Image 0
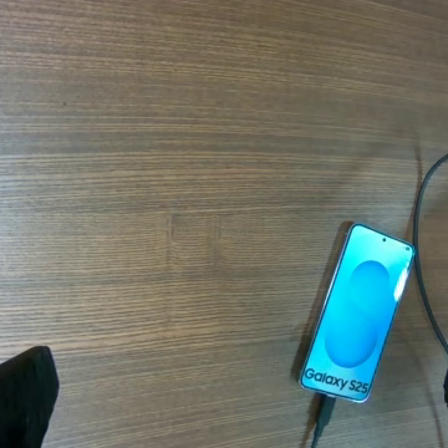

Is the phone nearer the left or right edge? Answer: right
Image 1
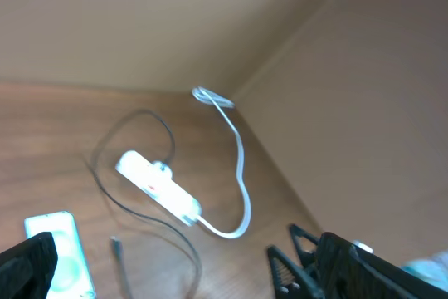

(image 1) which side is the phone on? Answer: left
